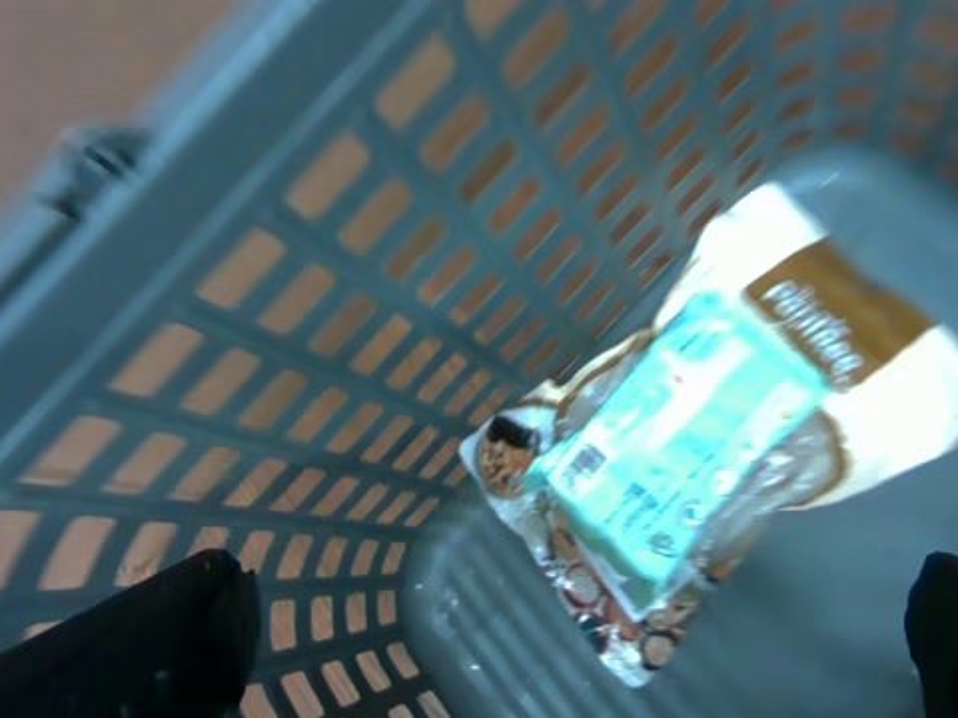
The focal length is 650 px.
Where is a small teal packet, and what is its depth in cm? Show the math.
Pixel: (721, 389)
Edges: (583, 546), (781, 338)
Span in the image = sqrt((781 - 583)**2 + (546 - 338)**2) = 287 px
Physical span ~ 13.0 cm
Distance from the camera = focal length * physical span / span in the image = 650 * 13.0 / 287 = 29.4 cm
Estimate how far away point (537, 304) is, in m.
0.291
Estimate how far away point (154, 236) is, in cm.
16.3
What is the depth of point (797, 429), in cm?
29.7
